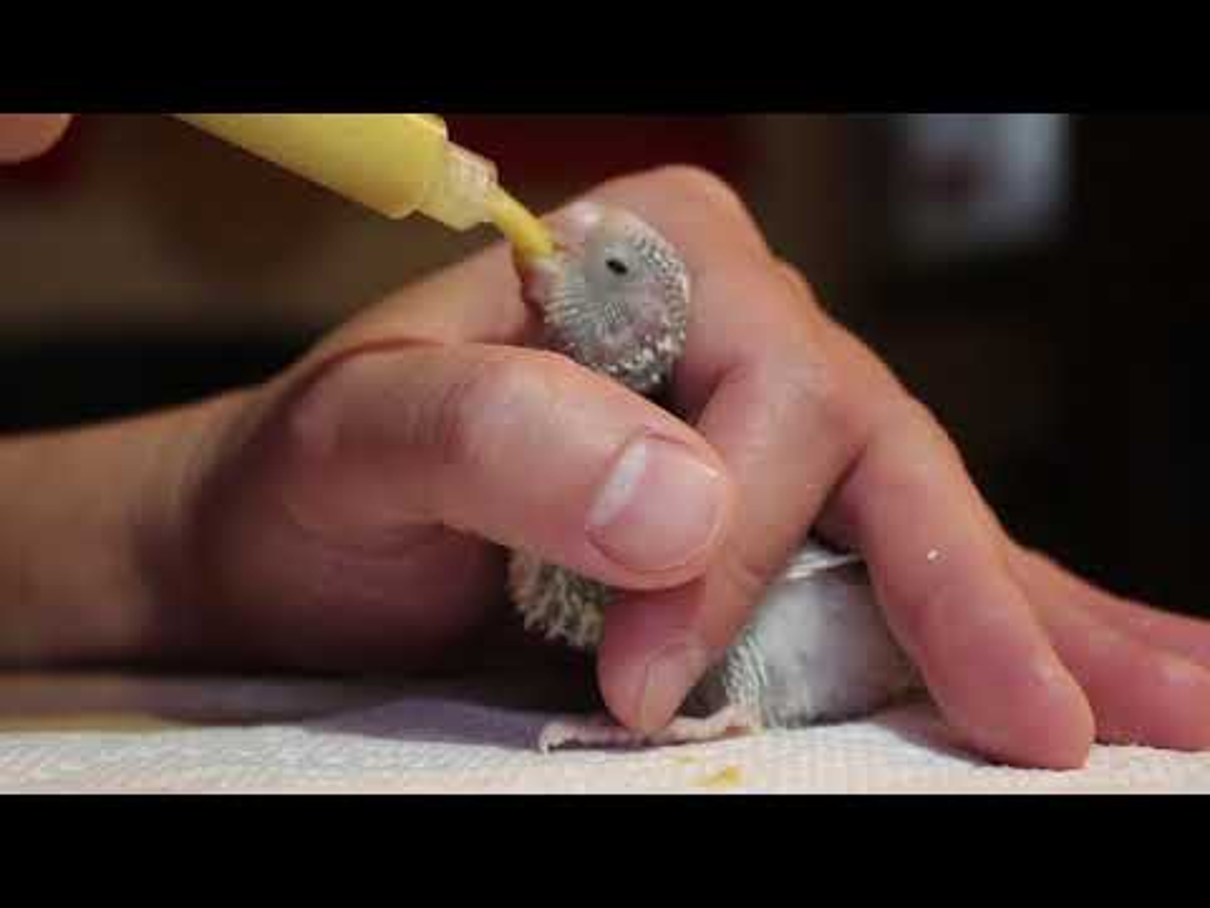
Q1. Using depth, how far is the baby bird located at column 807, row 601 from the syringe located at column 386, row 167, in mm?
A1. That's roughly 86 mm.

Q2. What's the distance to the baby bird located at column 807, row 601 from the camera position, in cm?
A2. Looks like 33.8 cm.

